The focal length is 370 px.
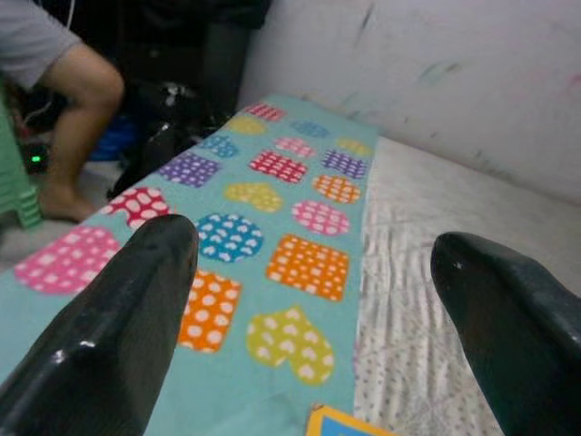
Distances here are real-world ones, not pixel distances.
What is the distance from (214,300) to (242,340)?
7.6 centimetres

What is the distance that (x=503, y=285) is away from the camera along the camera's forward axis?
0.234ft

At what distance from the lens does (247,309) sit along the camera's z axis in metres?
0.523

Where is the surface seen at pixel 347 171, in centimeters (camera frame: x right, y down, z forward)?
(14.1, -12.6, 101.1)

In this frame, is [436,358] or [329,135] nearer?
[436,358]

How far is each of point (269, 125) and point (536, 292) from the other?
1.100 meters

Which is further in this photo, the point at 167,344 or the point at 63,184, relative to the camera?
the point at 63,184

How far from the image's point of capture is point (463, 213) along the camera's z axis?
1019mm

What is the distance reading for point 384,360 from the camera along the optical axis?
52.0cm

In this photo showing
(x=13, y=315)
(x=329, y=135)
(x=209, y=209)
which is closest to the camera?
(x=13, y=315)

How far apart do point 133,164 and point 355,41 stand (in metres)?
0.859

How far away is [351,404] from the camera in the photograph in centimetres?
44.8

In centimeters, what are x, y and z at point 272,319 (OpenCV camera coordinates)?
(-3.3, 14.4, 52.2)

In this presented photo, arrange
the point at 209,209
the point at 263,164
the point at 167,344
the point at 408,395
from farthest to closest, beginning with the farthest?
1. the point at 263,164
2. the point at 209,209
3. the point at 408,395
4. the point at 167,344

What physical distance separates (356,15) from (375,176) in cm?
61.8

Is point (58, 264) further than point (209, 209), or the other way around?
point (209, 209)

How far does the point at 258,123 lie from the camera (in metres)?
1.109

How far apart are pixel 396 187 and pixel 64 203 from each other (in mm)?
937

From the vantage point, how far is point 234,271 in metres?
0.578

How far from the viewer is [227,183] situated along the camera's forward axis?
2.573ft

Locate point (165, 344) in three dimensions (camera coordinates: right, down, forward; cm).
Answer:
(-2.8, 2.7, 7.9)

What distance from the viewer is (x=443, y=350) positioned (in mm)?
567

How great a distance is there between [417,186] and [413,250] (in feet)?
1.167
